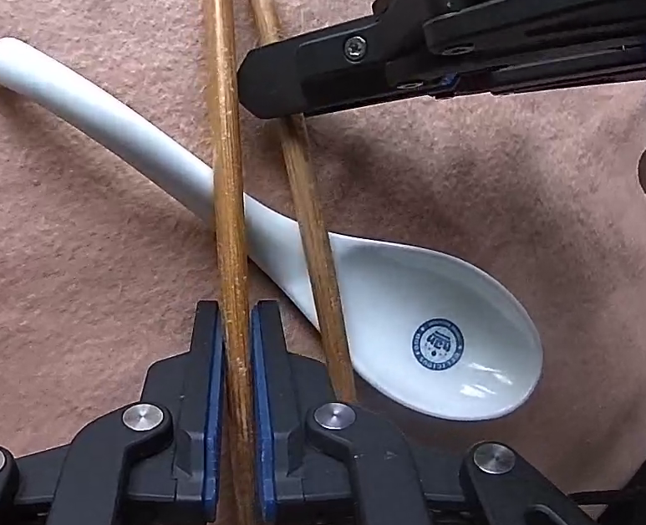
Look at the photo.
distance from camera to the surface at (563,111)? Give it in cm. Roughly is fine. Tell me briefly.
Along the camera's viewing axis, the surface at (563,111) is 19 cm out.

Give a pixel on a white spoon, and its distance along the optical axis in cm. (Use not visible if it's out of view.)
(414,330), 14 cm

